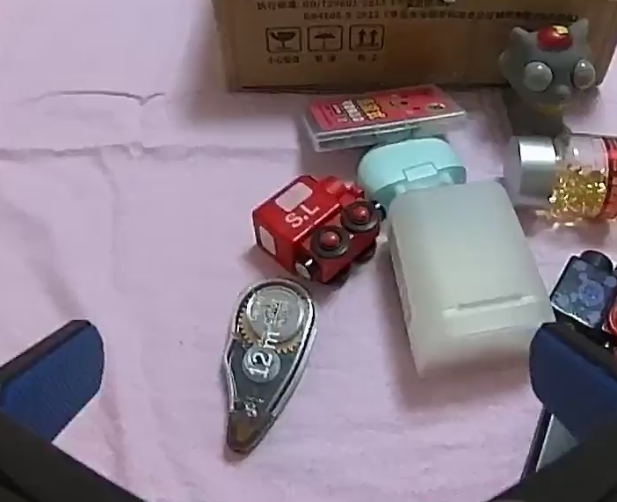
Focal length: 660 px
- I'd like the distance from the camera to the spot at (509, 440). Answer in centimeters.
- 28.3 cm
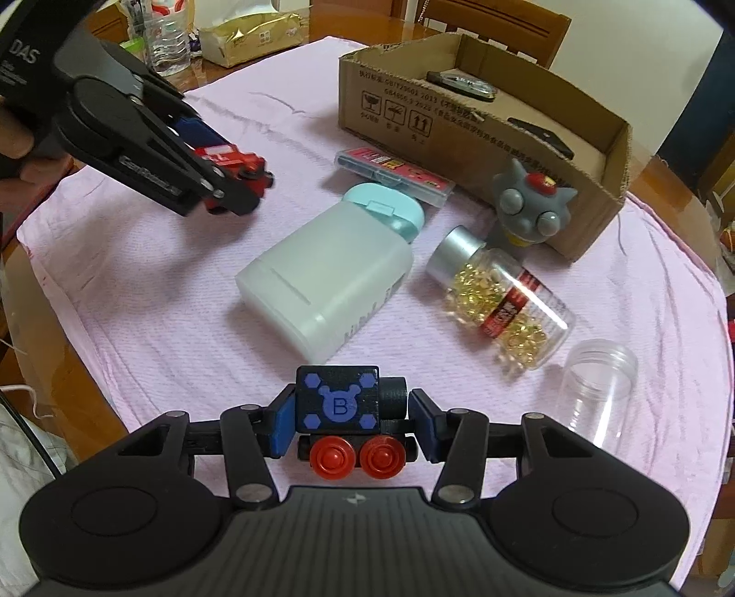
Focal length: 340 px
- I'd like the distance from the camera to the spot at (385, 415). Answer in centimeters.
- 13.1 cm
